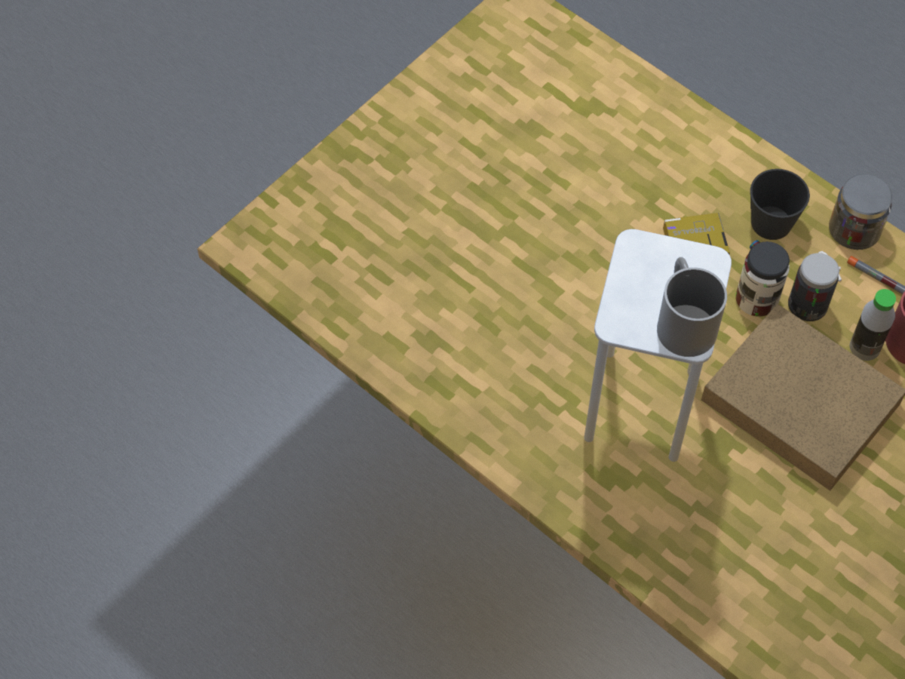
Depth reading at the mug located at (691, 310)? 2.30 metres from the camera.
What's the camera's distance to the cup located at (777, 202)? It's roughly 2.75 metres from the lens.
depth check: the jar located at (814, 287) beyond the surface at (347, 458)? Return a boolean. false
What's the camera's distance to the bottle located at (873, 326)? About 2.54 metres.
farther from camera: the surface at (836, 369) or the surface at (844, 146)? The surface at (844, 146) is deeper.
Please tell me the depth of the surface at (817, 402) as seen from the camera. 2.53 metres, roughly.
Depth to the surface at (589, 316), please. Maybe 2.66 metres.
